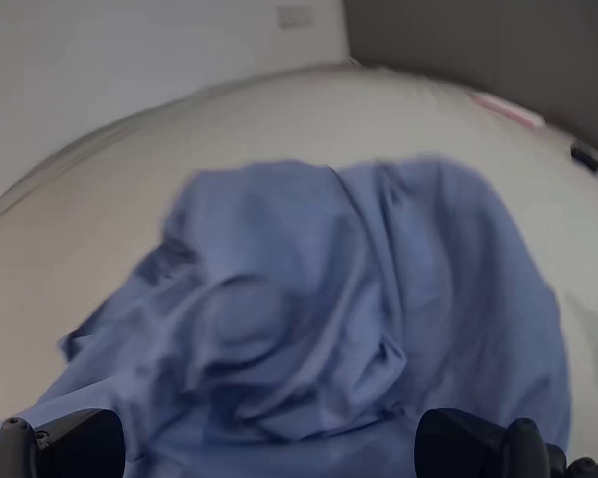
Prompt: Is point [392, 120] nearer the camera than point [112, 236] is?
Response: No.

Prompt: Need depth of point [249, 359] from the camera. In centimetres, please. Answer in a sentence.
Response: Its depth is about 10.4 cm.

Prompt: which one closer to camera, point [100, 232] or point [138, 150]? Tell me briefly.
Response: Going with point [100, 232].

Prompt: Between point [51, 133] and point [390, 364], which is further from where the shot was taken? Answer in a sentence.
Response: Point [51, 133] is further away.

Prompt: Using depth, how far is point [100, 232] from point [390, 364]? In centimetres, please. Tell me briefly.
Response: Around 35.1 cm.

